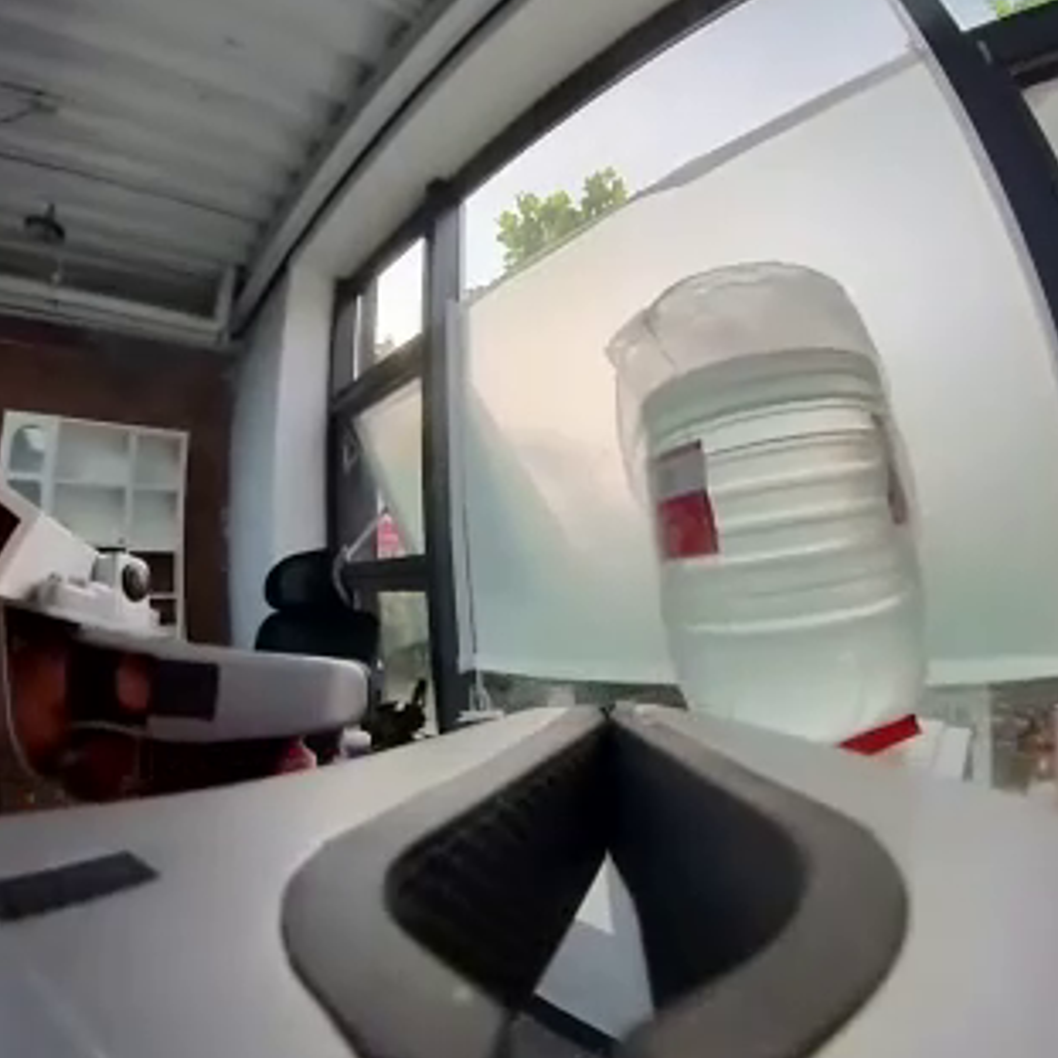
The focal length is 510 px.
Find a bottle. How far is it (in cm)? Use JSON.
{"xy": [784, 508], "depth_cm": 39.7}
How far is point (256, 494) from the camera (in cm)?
226.9
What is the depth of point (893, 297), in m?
0.872
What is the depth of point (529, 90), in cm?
150.4
